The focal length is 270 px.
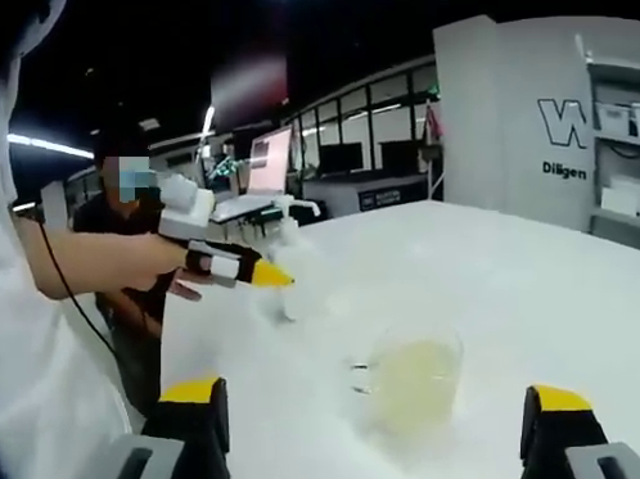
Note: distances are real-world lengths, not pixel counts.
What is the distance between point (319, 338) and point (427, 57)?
3.528 m

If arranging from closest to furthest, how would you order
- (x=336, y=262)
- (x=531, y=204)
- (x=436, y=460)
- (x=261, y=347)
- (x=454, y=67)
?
1. (x=436, y=460)
2. (x=261, y=347)
3. (x=336, y=262)
4. (x=531, y=204)
5. (x=454, y=67)

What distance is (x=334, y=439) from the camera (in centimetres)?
21.5

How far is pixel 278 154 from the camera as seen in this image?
38.14 inches

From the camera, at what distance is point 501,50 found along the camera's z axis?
1.697 m

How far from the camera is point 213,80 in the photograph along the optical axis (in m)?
1.023

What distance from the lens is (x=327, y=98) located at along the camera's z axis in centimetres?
425.4

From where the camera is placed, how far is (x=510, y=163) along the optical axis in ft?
6.834

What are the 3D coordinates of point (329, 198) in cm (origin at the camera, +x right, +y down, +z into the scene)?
(9.8, -44.4, 291.2)

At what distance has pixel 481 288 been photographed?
1.461 feet

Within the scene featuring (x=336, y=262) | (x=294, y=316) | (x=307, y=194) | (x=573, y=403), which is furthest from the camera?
(x=307, y=194)

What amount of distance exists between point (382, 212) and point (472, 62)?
7.514ft

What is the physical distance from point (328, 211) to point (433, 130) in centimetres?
153.7

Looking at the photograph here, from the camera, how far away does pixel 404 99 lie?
3130 mm

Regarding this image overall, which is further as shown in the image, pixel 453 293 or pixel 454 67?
pixel 454 67

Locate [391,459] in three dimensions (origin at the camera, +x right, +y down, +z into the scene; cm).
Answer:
(5.6, 20.0, 18.0)

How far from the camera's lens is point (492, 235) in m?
0.723

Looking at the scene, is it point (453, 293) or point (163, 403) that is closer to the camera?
point (163, 403)

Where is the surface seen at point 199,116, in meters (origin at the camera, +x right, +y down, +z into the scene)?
(-2.234, -2.214, 4.190)

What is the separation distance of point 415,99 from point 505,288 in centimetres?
329.2

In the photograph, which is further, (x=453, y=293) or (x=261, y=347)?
(x=453, y=293)

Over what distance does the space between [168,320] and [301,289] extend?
311 mm

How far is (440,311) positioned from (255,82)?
0.890m
